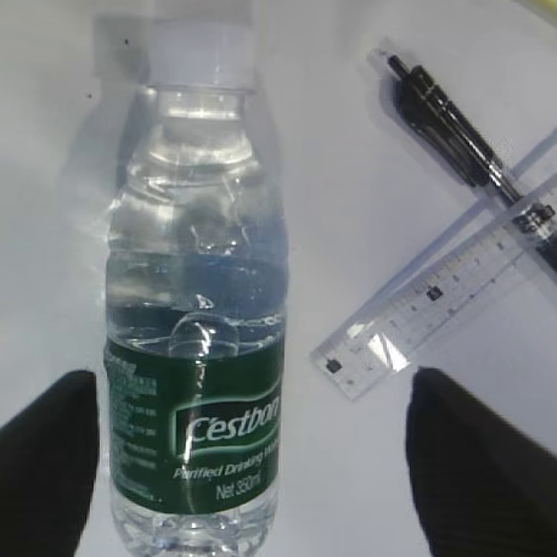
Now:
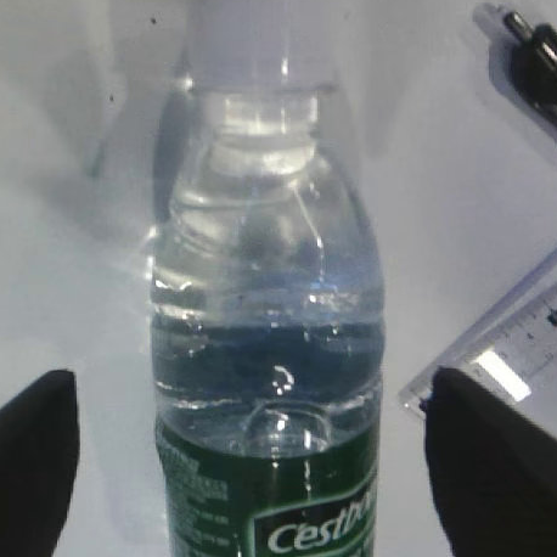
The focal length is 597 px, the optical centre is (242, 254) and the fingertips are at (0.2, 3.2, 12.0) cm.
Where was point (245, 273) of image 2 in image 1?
[182, 216]
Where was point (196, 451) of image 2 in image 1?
[134, 356]
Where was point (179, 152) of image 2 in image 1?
[139, 137]
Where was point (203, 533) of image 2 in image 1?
[136, 426]
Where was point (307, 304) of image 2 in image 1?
[228, 243]
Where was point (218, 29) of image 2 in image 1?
[172, 44]
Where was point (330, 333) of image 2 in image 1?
[243, 268]
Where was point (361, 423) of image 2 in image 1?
[265, 341]
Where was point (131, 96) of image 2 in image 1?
[105, 95]
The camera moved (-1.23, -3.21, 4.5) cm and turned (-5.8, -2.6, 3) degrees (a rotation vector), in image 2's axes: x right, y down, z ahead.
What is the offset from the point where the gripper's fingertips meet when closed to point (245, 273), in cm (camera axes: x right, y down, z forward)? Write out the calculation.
Match in image 1: (182, 216)
Lens distortion: small
Without the rotation = (182, 216) rotated by (5.8, 2.6, -3) degrees = (205, 158)
Parallax in y = 158 - 273 = -115 px
Pixels from centre = 158 - 254 = -96 px
Depth = (focal length × move down - pixels from centre × move ahead) / parallax = (597 × (-3.21) - (-96) × 4.5) / (-115) = (-1916.37 - (-432)) / (-115) = -1484.37 / (-115) = 12.9 cm
Right of the camera = (x - centre x) × depth / focal length = (245 - 242) × 12.9 / 597 = 0.1 cm
Down from the camera = (y - centre y) × depth / focal length = (273 - 254) × 12.9 / 597 = 0.4 cm
From the fingertips = (right, down, depth) - fingertips = (0.1, 0.4, 12.9) - (0.2, 3.2, 12.0) = (-0.1, -2.8, 0.9) cm
Between the fingers? no
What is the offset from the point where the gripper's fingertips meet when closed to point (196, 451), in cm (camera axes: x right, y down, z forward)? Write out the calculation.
Match in image 1: (134, 356)
Lens distortion: small
Without the rotation = (134, 356) rotated by (5.8, 2.6, -3) degrees = (167, 299)
Parallax in y = 299 - 451 = -152 px
Pixels from centre = 299 - 254 = 45 px
Depth = (focal length × move down - pixels from centre × move ahead) / parallax = (597 × (-3.21) - 45 × 4.5) / (-152) = (-1916.37 - 202.5) / (-152) = -2118.87 / (-152) = 13.9 cm
Right of the camera = (x - centre x) × depth / focal length = (196 - 242) × 13.9 / 597 = -1.1 cm
Down from the camera = (y - centre y) × depth / focal length = (451 - 254) × 13.9 / 597 = 4.6 cm
From the fingertips = (right, down, depth) - fingertips = (-1.1, 4.6, 13.9) - (0.2, 3.2, 12.0) = (-1.3, 1.4, 1.9) cm
Between the fingers? no
